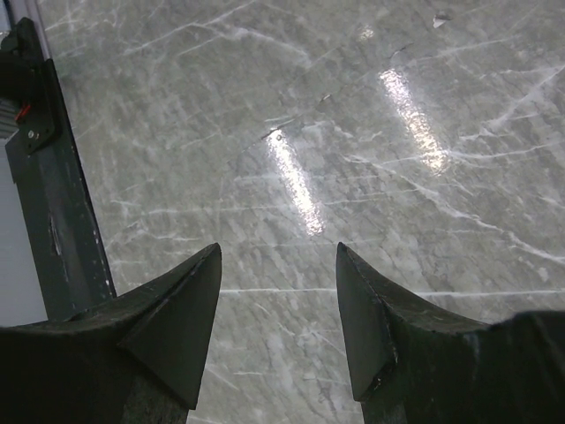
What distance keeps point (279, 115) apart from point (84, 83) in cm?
29.5

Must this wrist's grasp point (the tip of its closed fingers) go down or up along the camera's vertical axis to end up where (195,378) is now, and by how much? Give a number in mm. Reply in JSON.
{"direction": "down", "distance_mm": 34}

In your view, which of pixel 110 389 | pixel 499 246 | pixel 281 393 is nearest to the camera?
pixel 110 389

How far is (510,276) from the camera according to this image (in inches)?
9.46

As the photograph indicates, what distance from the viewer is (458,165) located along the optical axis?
0.848 feet

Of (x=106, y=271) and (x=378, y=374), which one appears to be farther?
(x=106, y=271)

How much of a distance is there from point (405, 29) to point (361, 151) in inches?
4.12

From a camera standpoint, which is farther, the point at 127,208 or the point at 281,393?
the point at 127,208

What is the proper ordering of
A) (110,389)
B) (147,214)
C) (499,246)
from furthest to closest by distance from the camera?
(147,214)
(499,246)
(110,389)

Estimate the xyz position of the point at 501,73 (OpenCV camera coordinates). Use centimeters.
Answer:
(15.5, -9.9, 25.0)

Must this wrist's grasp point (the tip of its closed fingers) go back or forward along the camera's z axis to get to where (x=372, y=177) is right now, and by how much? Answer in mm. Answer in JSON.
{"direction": "forward", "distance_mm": 135}

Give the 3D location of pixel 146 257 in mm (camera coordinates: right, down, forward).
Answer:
(-158, 52, 381)

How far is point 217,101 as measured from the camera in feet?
1.16

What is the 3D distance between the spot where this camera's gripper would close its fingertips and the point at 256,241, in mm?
178

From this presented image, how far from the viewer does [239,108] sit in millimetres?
342

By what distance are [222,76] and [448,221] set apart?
0.837 ft

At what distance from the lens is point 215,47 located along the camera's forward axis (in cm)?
36.0

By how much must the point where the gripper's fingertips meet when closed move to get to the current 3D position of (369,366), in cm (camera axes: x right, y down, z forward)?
(2.5, 2.0, -6.5)

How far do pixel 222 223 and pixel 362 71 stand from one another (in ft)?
0.62

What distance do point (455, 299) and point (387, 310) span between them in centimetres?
20.6

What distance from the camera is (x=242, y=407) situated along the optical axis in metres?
0.32

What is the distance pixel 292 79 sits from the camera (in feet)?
1.05

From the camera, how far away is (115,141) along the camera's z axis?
0.41 meters

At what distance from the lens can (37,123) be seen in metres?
0.47

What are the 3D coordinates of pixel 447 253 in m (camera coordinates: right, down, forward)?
(0.118, 0.032, 0.258)

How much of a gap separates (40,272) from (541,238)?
0.55 m

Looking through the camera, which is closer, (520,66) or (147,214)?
(520,66)
